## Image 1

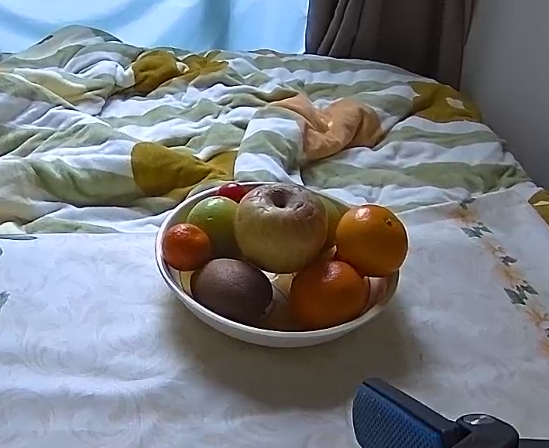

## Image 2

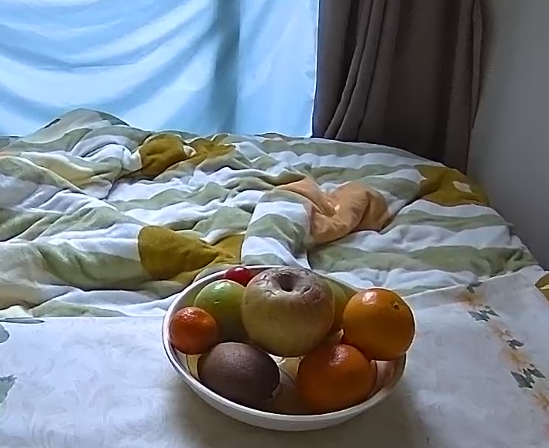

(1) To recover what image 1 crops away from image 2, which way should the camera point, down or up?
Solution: up
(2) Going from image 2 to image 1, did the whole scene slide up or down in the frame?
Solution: up
